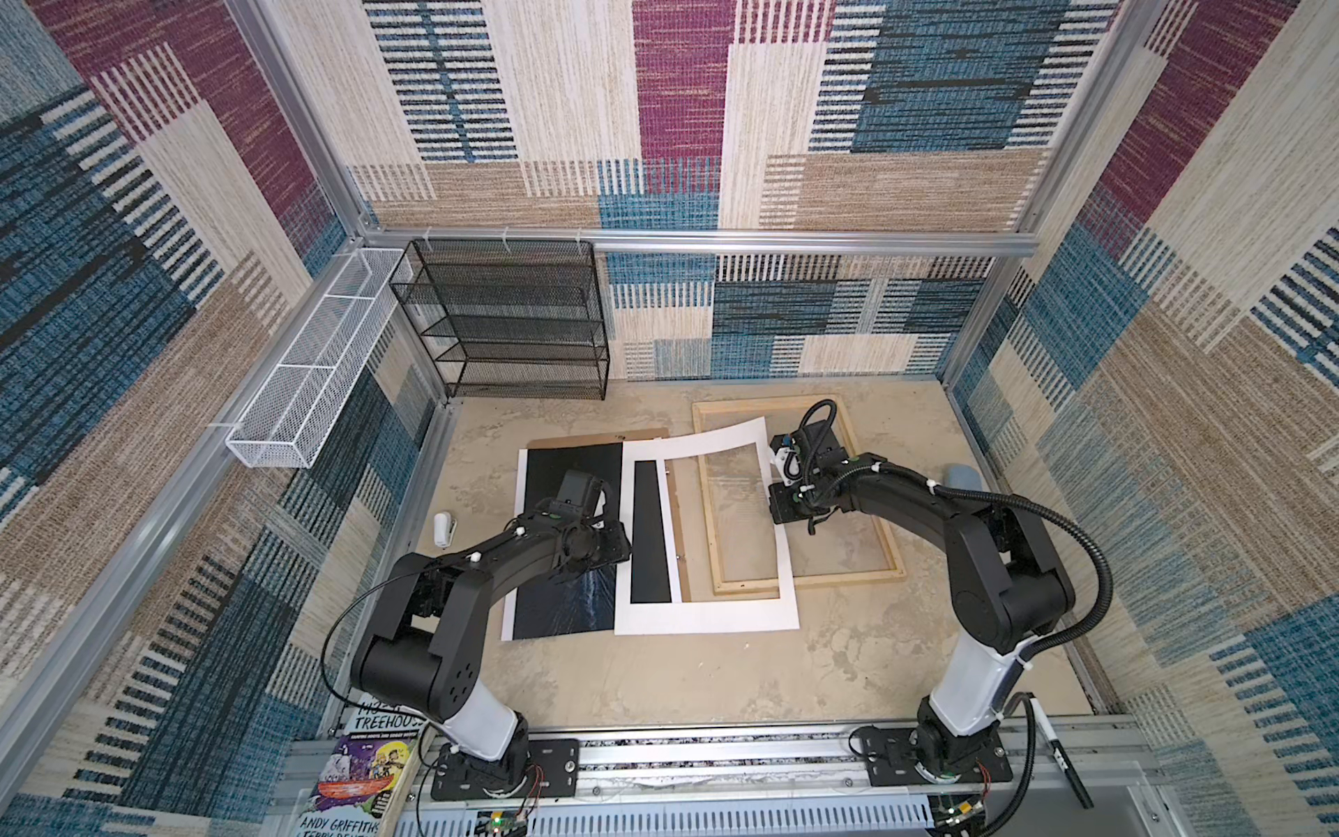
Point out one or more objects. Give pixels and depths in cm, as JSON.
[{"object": "small white plastic device", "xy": [444, 526], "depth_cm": 96.4}, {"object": "black wire shelf rack", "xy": [498, 319], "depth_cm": 112.9}, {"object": "white wire mesh basket", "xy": [286, 423], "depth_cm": 71.4}]
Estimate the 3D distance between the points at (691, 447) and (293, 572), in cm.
70.1
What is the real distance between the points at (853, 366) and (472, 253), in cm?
86.5
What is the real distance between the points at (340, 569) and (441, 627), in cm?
56.0
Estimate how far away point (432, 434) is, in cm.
121.1
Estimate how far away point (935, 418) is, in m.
1.169
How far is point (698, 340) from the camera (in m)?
1.190
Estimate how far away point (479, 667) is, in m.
0.500
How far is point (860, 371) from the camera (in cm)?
127.5
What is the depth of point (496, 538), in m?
0.597
